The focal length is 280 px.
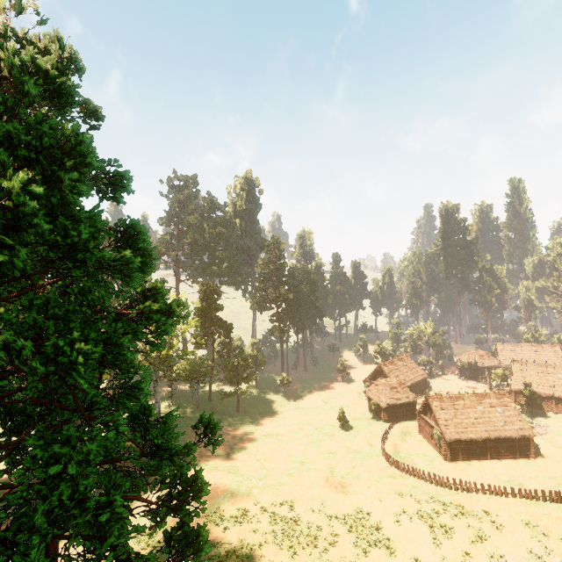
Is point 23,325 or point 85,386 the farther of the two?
point 23,325

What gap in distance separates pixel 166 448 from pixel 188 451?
947 millimetres

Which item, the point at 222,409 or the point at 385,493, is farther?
the point at 222,409

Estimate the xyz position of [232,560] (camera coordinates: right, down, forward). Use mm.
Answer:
(-4203, 24121, 24234)

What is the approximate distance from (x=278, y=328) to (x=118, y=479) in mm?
63090

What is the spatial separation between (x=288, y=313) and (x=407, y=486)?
46.0 metres

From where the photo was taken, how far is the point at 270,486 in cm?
3419

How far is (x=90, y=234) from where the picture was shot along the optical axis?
7672mm

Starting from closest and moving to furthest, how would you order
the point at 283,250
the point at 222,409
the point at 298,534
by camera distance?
the point at 298,534 < the point at 222,409 < the point at 283,250

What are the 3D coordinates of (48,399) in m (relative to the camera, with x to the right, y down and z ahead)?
(-6.94, 3.53, 8.40)

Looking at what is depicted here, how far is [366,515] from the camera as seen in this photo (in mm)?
28891

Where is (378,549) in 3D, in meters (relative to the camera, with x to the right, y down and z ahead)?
(8.61, 23.81, 24.94)

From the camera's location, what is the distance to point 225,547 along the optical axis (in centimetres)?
2556

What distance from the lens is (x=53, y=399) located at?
8398 mm

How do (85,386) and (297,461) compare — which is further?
(297,461)

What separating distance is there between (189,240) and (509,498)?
227ft

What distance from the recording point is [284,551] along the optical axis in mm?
25047

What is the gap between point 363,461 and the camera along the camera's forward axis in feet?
126

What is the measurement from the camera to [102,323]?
25.4 feet

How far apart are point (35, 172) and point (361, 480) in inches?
1631

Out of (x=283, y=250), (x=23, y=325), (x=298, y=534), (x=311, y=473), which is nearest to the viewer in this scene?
(x=23, y=325)

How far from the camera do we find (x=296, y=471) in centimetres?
3756

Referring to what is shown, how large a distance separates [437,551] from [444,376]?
5970 cm
